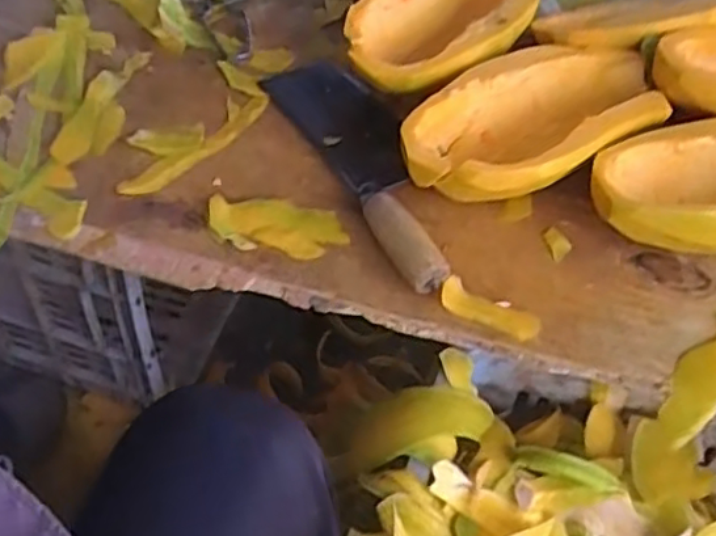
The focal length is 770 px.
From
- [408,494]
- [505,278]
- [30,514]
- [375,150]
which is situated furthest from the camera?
[375,150]

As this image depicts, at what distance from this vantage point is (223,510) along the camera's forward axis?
37.0 cm

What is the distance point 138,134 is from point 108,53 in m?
0.113

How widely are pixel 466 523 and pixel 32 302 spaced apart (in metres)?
0.459

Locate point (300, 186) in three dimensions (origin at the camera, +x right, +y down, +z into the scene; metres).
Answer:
(-0.043, -0.061, 0.584)

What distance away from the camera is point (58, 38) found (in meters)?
0.653

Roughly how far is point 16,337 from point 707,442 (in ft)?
2.150

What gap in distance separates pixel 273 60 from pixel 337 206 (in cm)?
18.6

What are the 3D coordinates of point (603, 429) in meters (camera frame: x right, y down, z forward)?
(0.185, 0.121, 0.579)

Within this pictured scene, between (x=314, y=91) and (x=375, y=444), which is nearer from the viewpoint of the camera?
(x=375, y=444)

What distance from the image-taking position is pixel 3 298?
737 mm

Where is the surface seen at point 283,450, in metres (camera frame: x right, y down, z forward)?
(-0.036, 0.088, 0.370)

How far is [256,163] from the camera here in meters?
0.601

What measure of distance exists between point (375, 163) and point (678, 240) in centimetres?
22.6

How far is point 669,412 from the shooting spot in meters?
0.497

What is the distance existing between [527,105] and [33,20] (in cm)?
44.5

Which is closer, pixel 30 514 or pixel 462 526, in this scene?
pixel 30 514

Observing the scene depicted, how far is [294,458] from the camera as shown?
372 mm

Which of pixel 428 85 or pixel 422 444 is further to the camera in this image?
pixel 428 85

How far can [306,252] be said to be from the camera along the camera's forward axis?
1.801 ft

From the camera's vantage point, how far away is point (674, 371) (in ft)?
1.658

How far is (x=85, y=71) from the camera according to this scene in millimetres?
639

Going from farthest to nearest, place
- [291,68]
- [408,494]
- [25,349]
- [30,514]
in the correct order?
[25,349] → [291,68] → [408,494] → [30,514]
